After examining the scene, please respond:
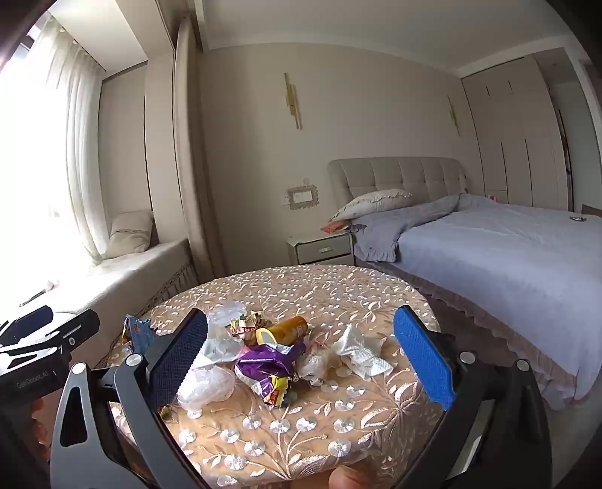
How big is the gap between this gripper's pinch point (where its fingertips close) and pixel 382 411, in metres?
0.199

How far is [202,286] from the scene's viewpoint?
2.540ft

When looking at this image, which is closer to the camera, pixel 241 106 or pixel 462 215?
pixel 462 215

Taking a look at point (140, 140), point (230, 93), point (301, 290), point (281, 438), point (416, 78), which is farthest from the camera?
point (416, 78)

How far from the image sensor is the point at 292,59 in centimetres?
177.2

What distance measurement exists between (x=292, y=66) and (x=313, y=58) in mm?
266

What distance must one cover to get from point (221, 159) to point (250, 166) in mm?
263

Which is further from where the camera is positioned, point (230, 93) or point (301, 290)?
point (230, 93)

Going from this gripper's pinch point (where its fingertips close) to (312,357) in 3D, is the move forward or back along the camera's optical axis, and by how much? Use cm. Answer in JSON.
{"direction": "forward", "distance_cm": 15.0}

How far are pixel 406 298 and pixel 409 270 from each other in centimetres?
80.7

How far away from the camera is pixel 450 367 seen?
6.1 cm

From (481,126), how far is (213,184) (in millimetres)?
3712

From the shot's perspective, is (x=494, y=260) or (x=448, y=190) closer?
(x=494, y=260)

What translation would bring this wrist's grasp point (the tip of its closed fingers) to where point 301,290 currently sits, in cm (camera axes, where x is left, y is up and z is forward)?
(-0.2, -8.2, 49.9)

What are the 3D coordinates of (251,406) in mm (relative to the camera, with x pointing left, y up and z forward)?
(67, -215, 255)

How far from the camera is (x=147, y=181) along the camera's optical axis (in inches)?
54.45

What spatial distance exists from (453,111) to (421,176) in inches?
55.88

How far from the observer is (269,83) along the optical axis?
1777 mm

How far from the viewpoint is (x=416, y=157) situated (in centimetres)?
222.5

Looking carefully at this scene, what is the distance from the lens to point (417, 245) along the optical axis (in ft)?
3.644

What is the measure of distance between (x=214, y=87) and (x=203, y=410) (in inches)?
90.60

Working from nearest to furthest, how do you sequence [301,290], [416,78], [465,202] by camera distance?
1. [301,290]
2. [465,202]
3. [416,78]

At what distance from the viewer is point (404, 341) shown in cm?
9.8

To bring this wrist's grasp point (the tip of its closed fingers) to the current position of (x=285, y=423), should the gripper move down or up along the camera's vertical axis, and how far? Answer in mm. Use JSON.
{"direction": "down", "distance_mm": 175}

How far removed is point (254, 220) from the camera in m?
1.978

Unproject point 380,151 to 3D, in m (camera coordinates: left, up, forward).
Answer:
(-0.824, 0.985, 2.139)

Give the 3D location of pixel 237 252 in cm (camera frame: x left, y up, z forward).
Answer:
(54.9, -5.0, 198.2)
